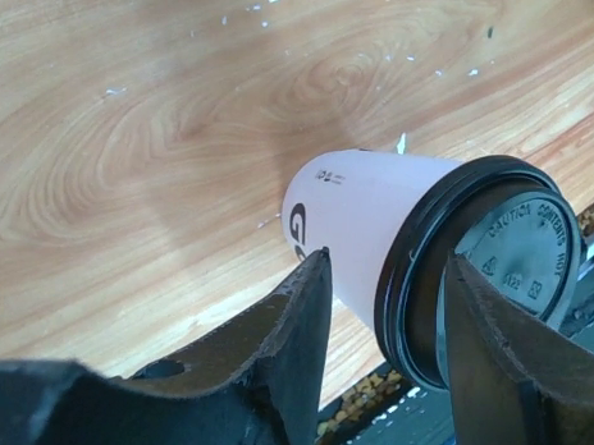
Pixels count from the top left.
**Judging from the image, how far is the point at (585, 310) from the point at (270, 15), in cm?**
Roughly 33.8 cm in a straight line.

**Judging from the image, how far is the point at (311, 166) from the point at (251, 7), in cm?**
Roughly 7.5 cm in a straight line.

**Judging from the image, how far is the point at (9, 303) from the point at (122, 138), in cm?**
Roughly 7.6 cm in a straight line.

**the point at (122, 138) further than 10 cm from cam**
Yes.

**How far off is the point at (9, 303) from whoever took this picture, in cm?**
The point at (9, 303) sits about 23.3 cm away.

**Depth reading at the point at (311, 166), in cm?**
The point at (311, 166) sits about 26.3 cm away.

